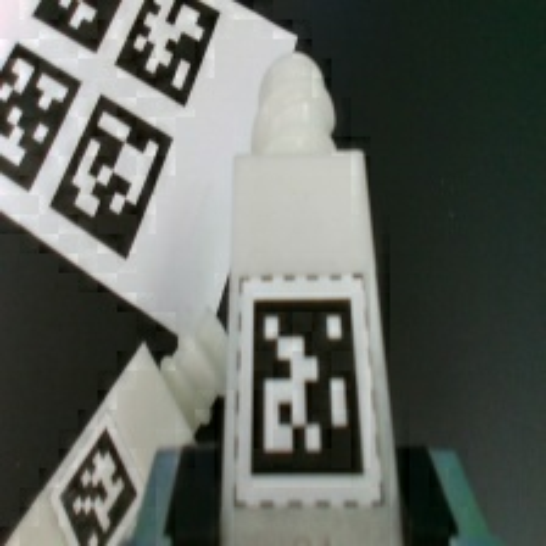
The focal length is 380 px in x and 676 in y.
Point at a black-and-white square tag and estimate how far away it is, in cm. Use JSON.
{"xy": [106, 188], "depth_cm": 20.7}
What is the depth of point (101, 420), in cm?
14.4
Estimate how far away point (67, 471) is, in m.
0.14
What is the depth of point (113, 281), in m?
0.19
